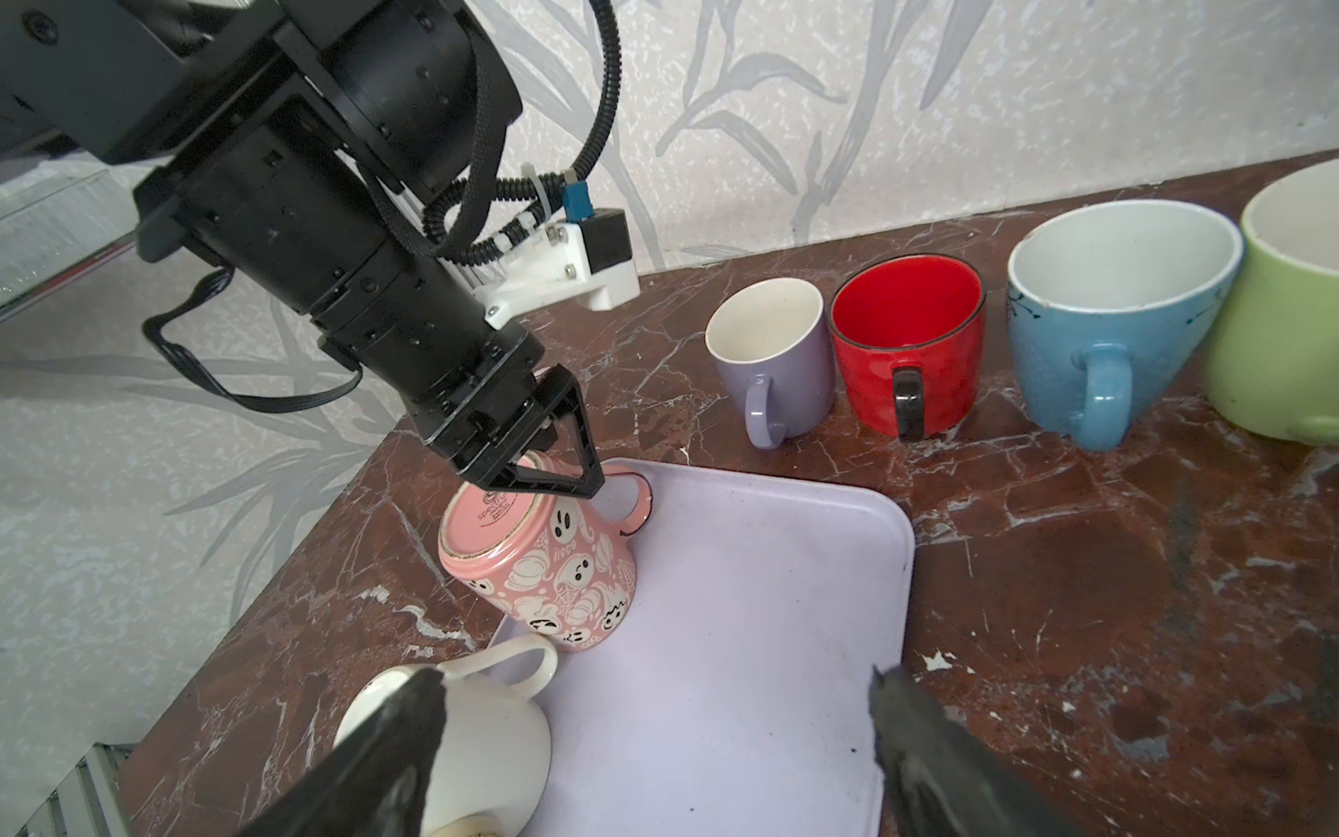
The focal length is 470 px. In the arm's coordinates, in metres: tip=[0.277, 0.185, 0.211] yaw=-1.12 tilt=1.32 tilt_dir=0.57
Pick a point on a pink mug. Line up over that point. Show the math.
Pink mug: pixel (551, 572)
Where the gripper would land: below the image
Gap right in the image ≈ -0.116 m
Gap up in the image ≈ 0.115 m
Image right, in the arm's axes = (cos(yaw), sin(yaw)) = (cos(-1.12), sin(-1.12)) = (0.436, -0.900)
Image up, in the arm's axes = (-sin(yaw), cos(yaw)) = (0.900, 0.436)
Move = gap right × image right + gap up × image up = -0.116 × (0.436, -0.900) + 0.115 × (0.900, 0.436) = (0.053, 0.155) m
New position = tip + move = (0.277, 0.185) + (0.053, 0.155) = (0.330, 0.340) m
Length of the move = √(0.053² + 0.155²) = 0.164 m
Already lined up (within 0.02 m)? 0.164 ≥ 0.02, so no
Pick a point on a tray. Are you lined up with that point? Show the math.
Tray: pixel (761, 653)
Where the gripper would land: below the image
Gap right in the image ≈ -0.018 m
Gap up in the image ≈ 0.084 m
Image right, in the arm's axes = (cos(yaw), sin(yaw)) = (cos(-1.12), sin(-1.12)) = (0.436, -0.900)
Image up, in the arm's axes = (-sin(yaw), cos(yaw)) = (0.900, 0.436)
Move = gap right × image right + gap up × image up = -0.018 × (0.436, -0.900) + 0.084 × (0.900, 0.436) = (0.068, 0.053) m
New position = tip + move = (0.277, 0.185) + (0.068, 0.053) = (0.345, 0.238) m
Length of the move = √(0.068² + 0.053²) = 0.086 m
Lined up (within 0.02 m)? 0.086 ≥ 0.02, so no
